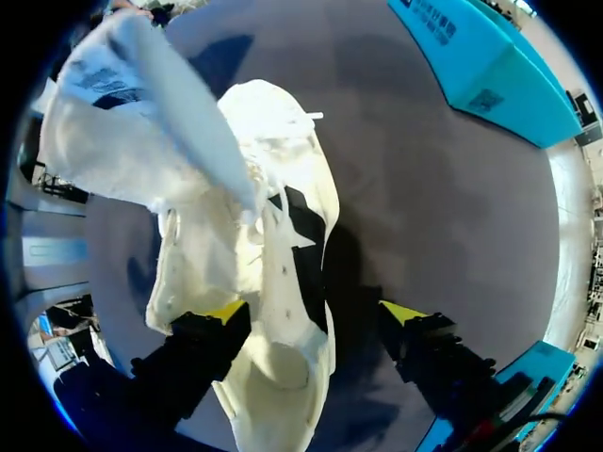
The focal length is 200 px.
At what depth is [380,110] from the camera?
17.6 cm

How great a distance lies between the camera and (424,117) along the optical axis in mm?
174

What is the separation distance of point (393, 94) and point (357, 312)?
0.239 meters

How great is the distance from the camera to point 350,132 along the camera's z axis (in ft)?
0.578

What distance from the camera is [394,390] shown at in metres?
0.164

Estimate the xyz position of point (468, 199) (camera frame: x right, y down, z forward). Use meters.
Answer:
(0.171, -0.036, 0.170)

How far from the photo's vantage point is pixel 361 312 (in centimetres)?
17.1

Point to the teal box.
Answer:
(470, 57)

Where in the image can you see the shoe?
(274, 283)

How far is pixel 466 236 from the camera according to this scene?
0.553 feet

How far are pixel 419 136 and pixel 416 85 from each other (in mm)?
85

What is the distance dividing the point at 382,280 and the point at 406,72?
0.852 feet

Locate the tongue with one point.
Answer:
(140, 104)

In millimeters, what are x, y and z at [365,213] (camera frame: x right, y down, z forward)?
(45, -16, 173)

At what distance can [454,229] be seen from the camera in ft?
0.556

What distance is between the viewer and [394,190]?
173 millimetres

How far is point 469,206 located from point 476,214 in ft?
0.044
